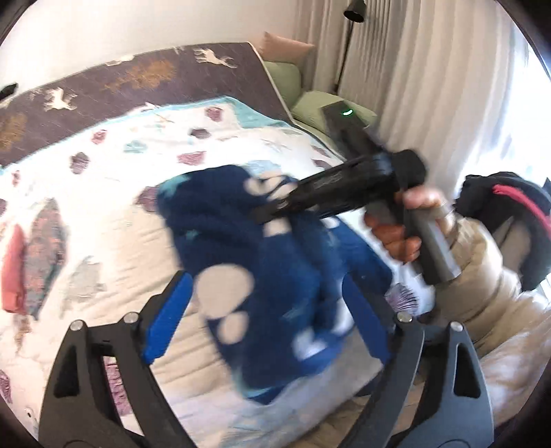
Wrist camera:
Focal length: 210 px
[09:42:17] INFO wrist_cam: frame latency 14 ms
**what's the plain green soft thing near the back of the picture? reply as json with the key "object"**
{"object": "pillow"}

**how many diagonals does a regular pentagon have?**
a regular pentagon has five diagonals.

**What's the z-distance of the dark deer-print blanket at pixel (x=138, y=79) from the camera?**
About 77.1 centimeters

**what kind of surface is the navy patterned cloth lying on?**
it's on a bed with a pale printed cover.

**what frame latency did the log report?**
the log reported a frame latency of 14 ms.

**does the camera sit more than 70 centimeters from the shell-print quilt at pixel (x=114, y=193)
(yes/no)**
No

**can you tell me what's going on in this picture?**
a hand is holding a black gripper device over a bunched-up navy and white cloth on a bed, with two dark gripper fingers in the foreground.

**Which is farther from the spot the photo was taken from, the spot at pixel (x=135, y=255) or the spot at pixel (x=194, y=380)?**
The spot at pixel (x=135, y=255)

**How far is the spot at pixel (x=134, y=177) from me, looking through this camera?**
About 46.5 centimeters

